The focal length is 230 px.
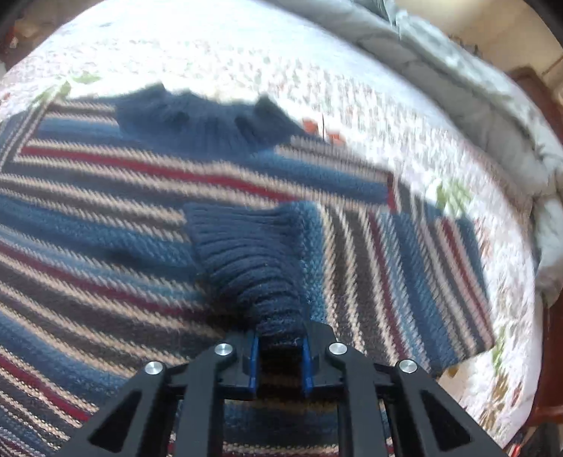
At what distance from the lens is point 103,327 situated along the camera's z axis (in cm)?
10.2

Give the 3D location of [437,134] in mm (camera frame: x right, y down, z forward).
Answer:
(299, -187, 342)

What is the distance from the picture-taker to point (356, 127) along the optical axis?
10.54 inches

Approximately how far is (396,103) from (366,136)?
177 mm

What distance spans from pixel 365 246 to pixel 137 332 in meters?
0.171

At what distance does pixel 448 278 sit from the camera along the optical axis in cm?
18.0

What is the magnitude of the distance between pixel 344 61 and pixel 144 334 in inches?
21.09

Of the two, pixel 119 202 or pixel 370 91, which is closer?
pixel 119 202

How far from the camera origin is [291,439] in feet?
0.346

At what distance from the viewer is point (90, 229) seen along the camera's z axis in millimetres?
121

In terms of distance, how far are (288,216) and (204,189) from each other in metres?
0.064

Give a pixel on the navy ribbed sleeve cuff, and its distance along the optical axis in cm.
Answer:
[246,249], 11.8 cm

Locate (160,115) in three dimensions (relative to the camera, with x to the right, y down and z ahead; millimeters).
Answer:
(-112, -108, 174)

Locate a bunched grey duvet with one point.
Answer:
[468, 88]

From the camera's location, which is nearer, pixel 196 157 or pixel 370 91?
pixel 196 157

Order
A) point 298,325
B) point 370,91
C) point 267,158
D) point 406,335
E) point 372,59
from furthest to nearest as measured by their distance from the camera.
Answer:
point 372,59, point 370,91, point 267,158, point 406,335, point 298,325

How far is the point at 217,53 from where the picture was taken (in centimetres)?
26.8

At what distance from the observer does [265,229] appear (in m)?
0.140

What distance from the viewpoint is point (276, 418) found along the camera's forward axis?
4.36 inches

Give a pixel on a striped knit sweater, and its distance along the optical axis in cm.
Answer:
(92,223), 12.3 cm
